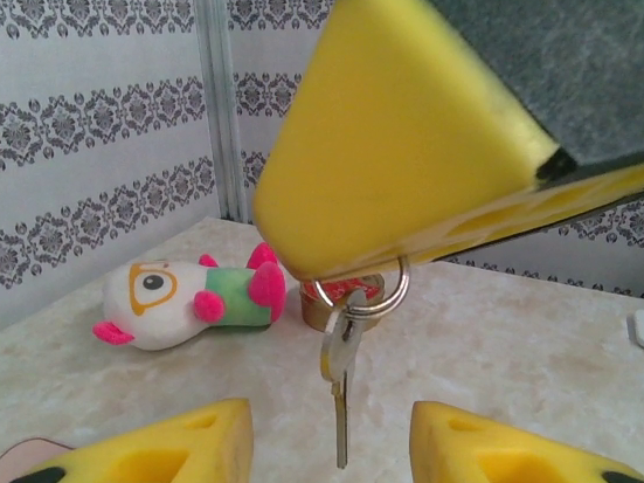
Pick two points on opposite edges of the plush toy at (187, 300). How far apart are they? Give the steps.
Real size ~ 18.0 cm
Edges: (104, 313), (284, 285)
Size in pixels = sqrt((284 - 104)**2 + (313 - 285)**2) = 182 px
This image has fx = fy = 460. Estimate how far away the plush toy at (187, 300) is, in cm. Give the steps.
Depth = focal length * real size / size in pixels = 460 * 18.0 / 182 = 45.5 cm
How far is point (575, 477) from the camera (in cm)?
6.2
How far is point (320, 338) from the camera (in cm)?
50.5
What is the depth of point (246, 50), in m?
0.75
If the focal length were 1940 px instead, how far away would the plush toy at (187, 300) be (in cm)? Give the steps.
Depth = focal length * real size / size in pixels = 1940 * 18.0 / 182 = 191.9 cm
